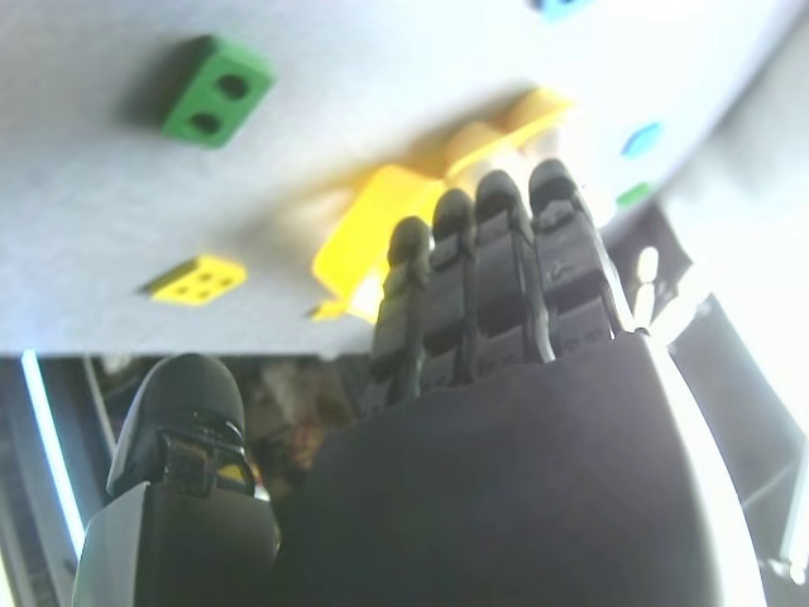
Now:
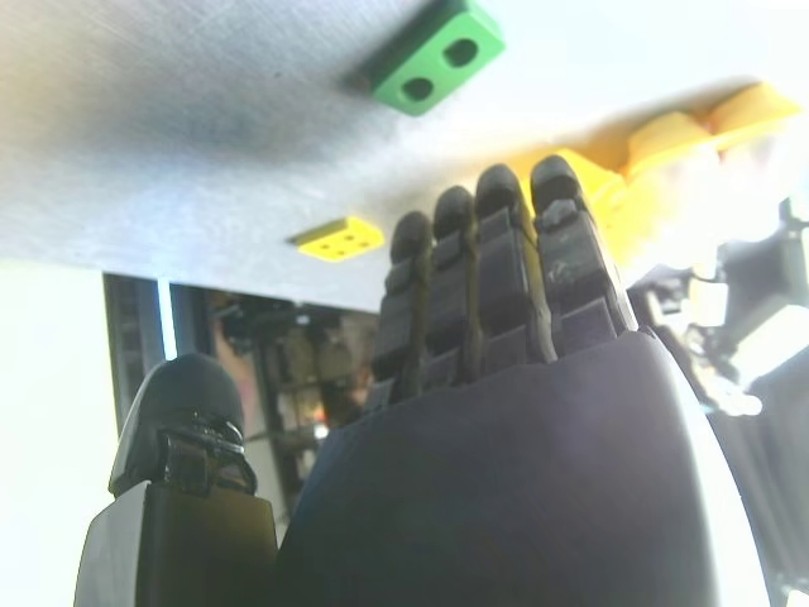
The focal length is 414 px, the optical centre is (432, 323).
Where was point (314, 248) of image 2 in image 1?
[170, 294]
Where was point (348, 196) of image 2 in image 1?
[187, 235]
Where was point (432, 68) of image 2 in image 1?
[210, 104]
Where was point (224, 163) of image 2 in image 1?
[36, 220]
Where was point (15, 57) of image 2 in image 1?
out of view
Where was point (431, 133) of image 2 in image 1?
[247, 163]
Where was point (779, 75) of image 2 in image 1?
[553, 77]
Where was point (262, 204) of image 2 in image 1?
[95, 255]
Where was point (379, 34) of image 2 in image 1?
[149, 79]
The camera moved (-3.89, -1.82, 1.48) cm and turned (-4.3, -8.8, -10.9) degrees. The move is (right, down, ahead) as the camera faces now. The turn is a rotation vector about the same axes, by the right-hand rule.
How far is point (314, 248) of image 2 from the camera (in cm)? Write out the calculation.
In image 1: (170, 294)
Lens distortion: small
Corrected for the turn = (170, 294) rotated by (4.3, 8.8, 10.9) degrees = (261, 226)
Parallax in x = 261 - 314 = -53 px
Pixels from centre = 261 - 432 = -171 px
Depth = (focal length * move right - pixels from centre * move ahead) / parallax = (414 * (-3.89) - (-171) * 1.48) / (-53) = (-1610.46 - (-253.08)) / (-53) = -1357.38 / (-53) = 25.6 cm
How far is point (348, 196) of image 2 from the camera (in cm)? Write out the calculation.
In image 1: (187, 235)
Lens distortion: small
Corrected for the turn = (187, 235) rotated by (4.3, 8.8, 10.9) degrees = (284, 172)
Parallax in x = 284 - 348 = -64 px
Pixels from centre = 284 - 432 = -148 px
Depth = (focal length * move right - pixels from centre * move ahead) / parallax = (414 * (-3.89) - (-148) * 1.48) / (-64) = (-1610.46 - (-219.04)) / (-64) = -1391.42 / (-64) = 21.7 cm
